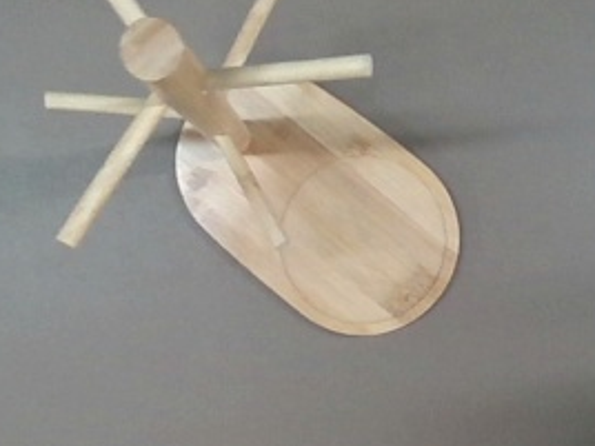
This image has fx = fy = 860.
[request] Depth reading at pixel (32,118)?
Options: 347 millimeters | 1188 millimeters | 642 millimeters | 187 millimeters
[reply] 642 millimeters
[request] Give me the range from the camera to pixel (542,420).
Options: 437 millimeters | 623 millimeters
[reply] 623 millimeters
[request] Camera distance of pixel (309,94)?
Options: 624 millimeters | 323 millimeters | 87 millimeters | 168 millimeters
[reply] 624 millimeters
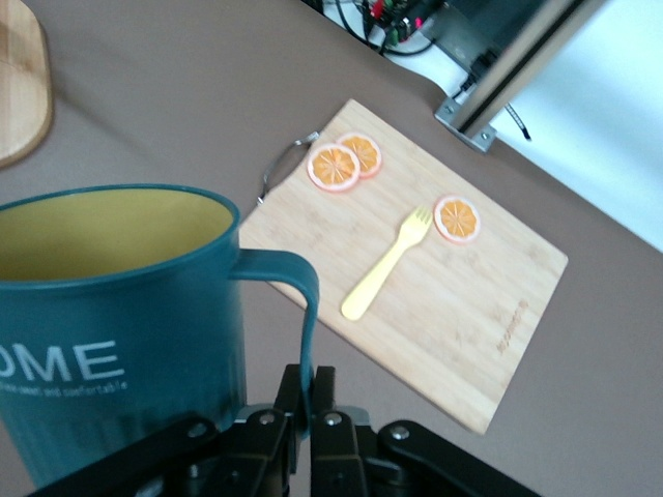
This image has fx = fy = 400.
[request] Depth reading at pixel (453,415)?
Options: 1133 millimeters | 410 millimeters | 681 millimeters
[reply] 410 millimeters
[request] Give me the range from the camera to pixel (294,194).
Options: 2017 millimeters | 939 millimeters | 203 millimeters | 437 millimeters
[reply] 437 millimeters
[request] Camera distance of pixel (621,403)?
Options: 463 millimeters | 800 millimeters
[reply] 463 millimeters
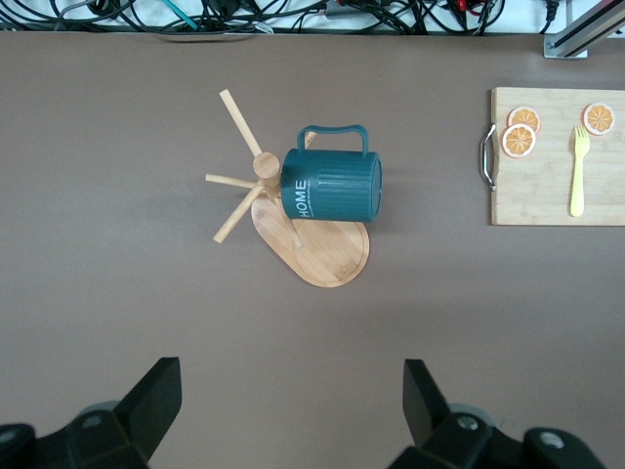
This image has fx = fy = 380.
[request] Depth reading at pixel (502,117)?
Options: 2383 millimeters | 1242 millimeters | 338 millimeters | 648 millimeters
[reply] 648 millimeters
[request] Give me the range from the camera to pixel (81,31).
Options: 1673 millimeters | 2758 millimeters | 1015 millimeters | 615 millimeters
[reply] 615 millimeters
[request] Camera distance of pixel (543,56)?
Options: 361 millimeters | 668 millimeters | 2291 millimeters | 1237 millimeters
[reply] 668 millimeters
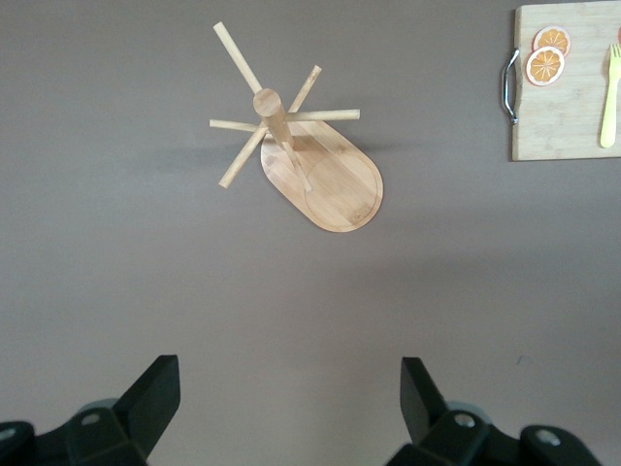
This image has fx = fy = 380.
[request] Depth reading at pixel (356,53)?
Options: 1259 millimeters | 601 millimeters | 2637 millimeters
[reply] 601 millimeters
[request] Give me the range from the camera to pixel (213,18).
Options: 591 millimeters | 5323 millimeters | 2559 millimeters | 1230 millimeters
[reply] 591 millimeters
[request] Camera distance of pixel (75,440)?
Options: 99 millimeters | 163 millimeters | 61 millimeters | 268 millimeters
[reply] 99 millimeters
